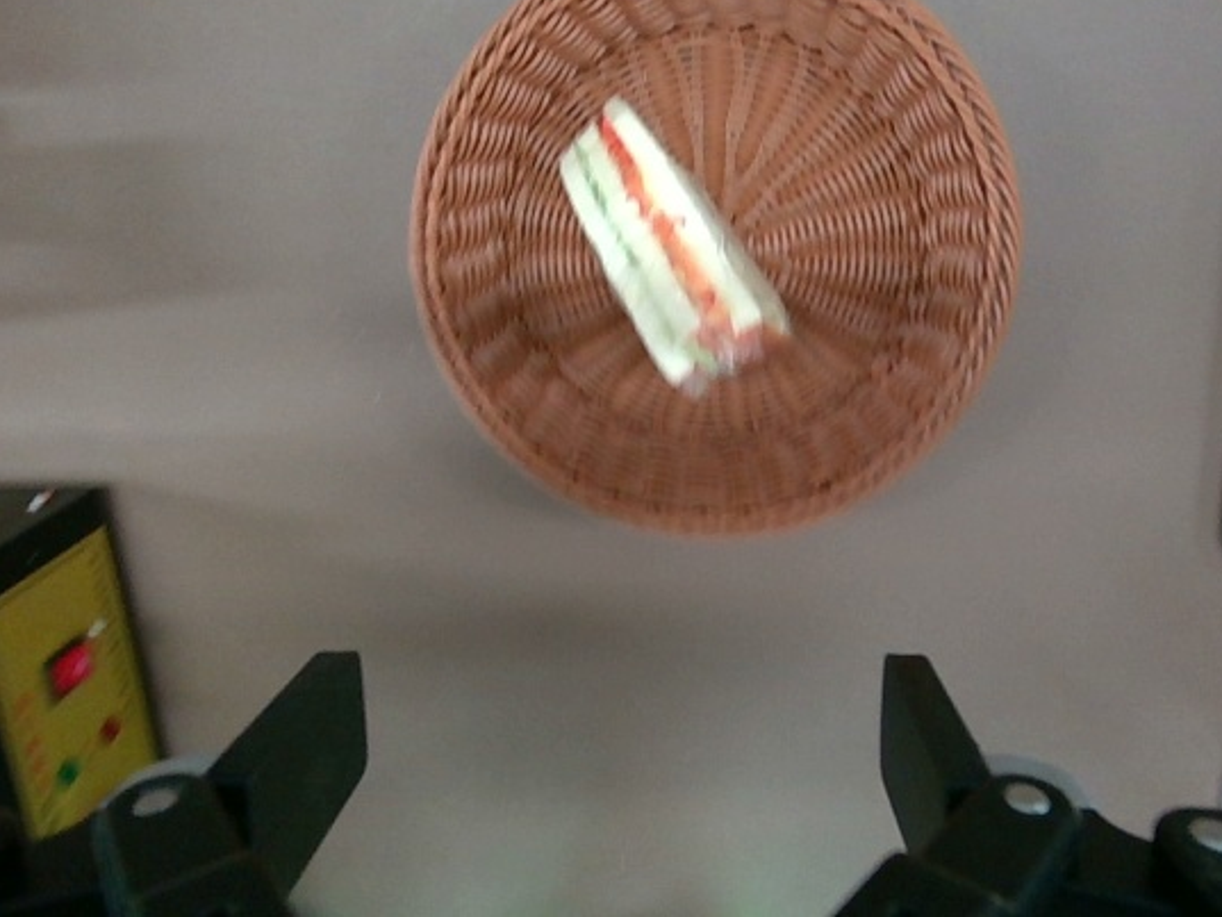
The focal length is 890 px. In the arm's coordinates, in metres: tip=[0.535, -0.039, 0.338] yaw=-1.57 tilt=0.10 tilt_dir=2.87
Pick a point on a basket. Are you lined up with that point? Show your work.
Basket: pixel (510, 406)
Going straight down, the gripper lands at: (675, 382)
Offset right in the image ~ -0.090 m
Offset up in the image ~ -0.036 m
Image right, in the arm's axes = (cos(yaw), sin(yaw)) = (cos(-1.57), sin(-1.57)) = (0.001, -1.000)
Image up, in the arm's axes = (-sin(yaw), cos(yaw)) = (1.000, 0.001)
Move = offset right * image right + offset up * image up = -0.090 * (0.001, -1.000) + (-0.036) * (1.000, 0.001) = (-0.036, 0.090) m
Target = tip + move = (0.535, -0.039) + (-0.036, 0.090) = (0.499, 0.051) m
Length of the move = sqrt((-0.036)**2 + 0.090**2) = 0.097 m
Lined up (within 0.02 m)? 0.097 >= 0.02, so no
